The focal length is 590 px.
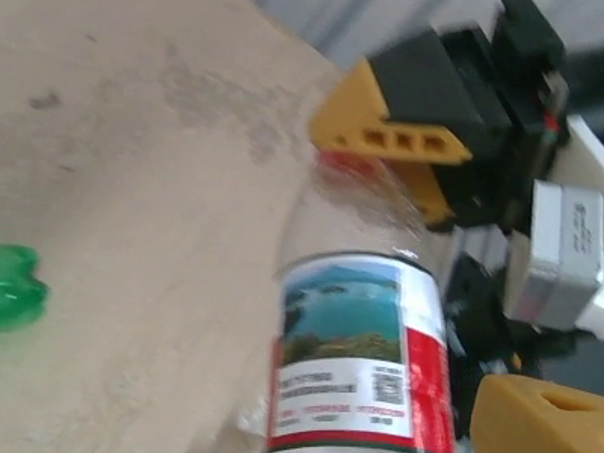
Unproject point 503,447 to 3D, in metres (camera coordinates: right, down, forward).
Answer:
(0.029, 0.032, 0.091)

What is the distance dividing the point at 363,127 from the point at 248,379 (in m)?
0.314

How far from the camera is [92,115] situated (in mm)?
534

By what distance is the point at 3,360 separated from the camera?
40.3cm

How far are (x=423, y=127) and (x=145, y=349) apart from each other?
0.315 meters

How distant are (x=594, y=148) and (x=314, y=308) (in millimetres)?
128

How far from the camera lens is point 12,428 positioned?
0.388m

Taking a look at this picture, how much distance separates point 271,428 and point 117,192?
36.7cm

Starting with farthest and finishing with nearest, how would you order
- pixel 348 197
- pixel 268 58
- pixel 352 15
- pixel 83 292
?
pixel 352 15 → pixel 268 58 → pixel 83 292 → pixel 348 197

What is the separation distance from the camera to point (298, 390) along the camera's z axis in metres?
0.192

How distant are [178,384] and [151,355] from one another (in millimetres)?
31

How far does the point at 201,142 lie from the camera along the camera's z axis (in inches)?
23.12

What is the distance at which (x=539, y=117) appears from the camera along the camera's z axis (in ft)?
0.796

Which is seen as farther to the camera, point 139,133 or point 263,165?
point 263,165

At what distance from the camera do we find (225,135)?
1.996 ft

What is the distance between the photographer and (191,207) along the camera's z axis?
1.789ft

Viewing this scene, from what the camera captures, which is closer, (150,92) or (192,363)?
(192,363)

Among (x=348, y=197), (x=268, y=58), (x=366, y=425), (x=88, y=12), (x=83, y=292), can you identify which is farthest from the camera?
(x=268, y=58)

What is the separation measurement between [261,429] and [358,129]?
0.320m

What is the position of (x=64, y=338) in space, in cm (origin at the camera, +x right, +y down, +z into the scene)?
(-18.0, 8.6, 43.3)

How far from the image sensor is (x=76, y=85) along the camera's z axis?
53.9 cm

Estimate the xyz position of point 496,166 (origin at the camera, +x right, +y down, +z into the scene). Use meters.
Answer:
(0.083, -0.026, 0.265)

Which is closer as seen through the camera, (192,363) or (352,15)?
(192,363)
